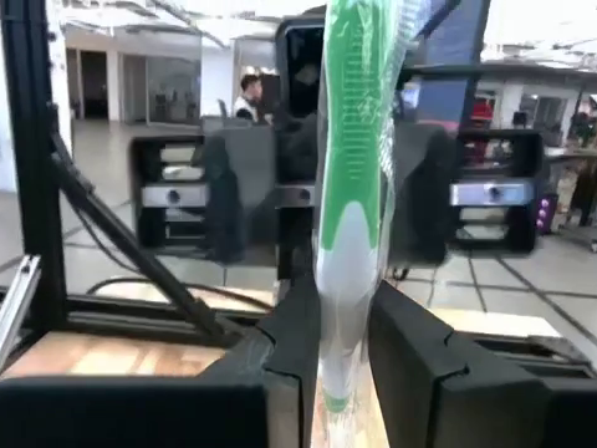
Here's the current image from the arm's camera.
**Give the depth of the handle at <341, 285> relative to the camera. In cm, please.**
9.2 cm

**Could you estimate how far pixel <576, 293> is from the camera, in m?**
3.000 m

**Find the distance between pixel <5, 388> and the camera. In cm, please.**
3.5 cm

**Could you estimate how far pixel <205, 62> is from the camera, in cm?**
464.5 cm

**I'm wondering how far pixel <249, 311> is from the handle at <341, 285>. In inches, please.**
21.4 in

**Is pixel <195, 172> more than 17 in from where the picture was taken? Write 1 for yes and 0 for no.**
0

